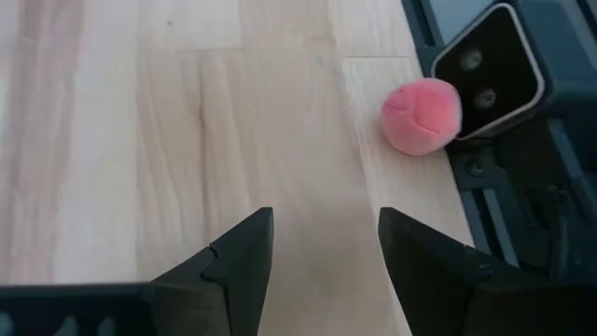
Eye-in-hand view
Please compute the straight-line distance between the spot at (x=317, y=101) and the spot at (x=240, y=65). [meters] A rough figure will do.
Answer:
0.04m
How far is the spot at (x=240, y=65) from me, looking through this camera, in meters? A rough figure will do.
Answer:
0.14m
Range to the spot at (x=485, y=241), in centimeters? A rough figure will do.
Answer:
13cm
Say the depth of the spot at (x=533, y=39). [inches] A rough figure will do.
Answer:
4in
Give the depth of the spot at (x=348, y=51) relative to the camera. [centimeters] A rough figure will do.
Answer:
15cm
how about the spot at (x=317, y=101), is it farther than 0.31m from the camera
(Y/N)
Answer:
N
